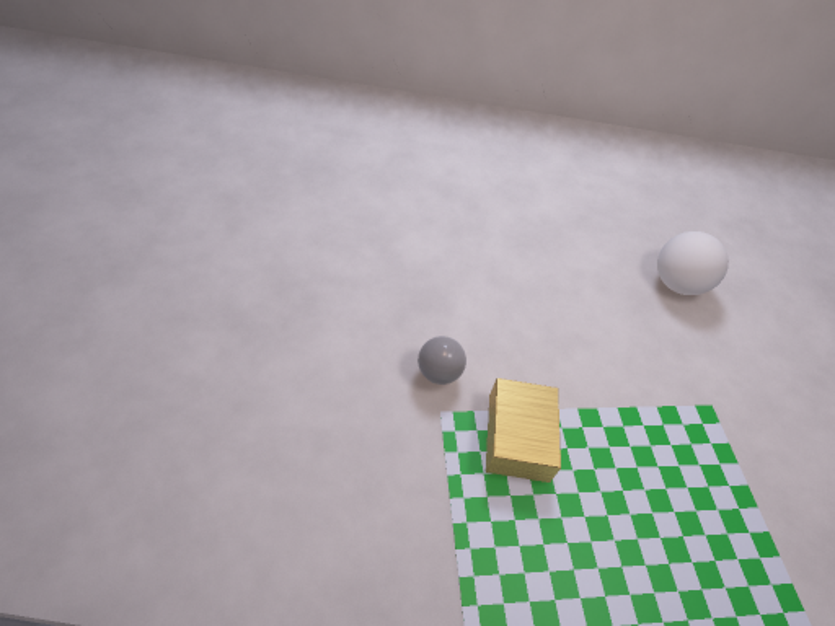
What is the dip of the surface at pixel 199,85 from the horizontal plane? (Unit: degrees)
Roughly 0°

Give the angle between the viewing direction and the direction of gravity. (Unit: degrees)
Roughly 38°

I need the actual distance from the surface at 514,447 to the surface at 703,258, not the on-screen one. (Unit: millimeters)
Roughly 284 mm

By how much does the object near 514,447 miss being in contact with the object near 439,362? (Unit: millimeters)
Roughly 28 mm

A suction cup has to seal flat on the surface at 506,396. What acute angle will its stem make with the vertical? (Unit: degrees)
Roughly 0°

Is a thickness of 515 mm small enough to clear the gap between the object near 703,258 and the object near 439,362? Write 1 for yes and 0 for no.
0

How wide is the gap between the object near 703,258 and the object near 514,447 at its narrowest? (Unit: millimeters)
Roughly 197 mm

